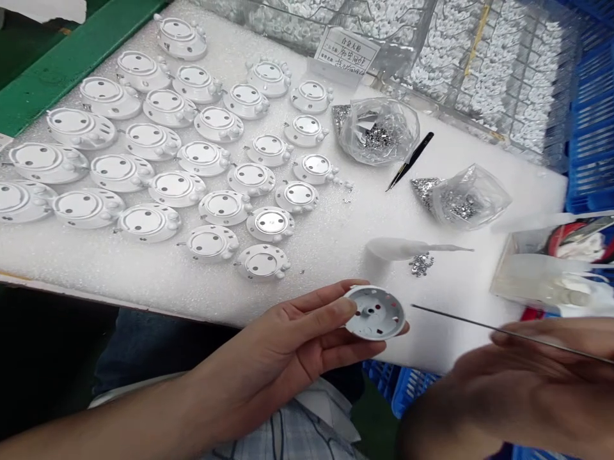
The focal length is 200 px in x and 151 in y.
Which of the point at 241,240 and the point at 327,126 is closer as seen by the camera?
the point at 241,240

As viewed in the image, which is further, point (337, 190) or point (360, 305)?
point (337, 190)

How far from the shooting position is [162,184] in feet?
0.56

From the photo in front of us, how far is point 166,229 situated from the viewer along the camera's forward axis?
166 mm

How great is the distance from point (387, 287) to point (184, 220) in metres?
0.21

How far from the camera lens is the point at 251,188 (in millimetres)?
184

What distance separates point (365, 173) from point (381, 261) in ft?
0.43

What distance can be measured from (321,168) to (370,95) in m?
0.17

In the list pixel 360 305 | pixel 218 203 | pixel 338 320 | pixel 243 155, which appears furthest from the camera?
pixel 243 155

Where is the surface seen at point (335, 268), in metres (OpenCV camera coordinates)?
(0.029, 0.051, 0.202)

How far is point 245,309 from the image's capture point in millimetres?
181

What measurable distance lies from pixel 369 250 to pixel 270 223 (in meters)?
0.11

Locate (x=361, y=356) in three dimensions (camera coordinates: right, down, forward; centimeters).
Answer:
(3.5, 10.9, 13.0)

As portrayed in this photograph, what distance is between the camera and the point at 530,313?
233 millimetres

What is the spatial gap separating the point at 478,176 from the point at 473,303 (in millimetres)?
187

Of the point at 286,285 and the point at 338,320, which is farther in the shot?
the point at 286,285

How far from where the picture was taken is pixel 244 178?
7.23 inches

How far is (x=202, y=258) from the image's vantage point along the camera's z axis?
172 mm

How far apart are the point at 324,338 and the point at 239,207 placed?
6.12 inches

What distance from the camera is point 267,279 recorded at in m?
0.18

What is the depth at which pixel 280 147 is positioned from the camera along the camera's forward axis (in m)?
0.20

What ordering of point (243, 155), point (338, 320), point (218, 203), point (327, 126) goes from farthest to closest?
1. point (327, 126)
2. point (243, 155)
3. point (218, 203)
4. point (338, 320)

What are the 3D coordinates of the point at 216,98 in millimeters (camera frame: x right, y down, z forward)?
(-89, -173, 205)
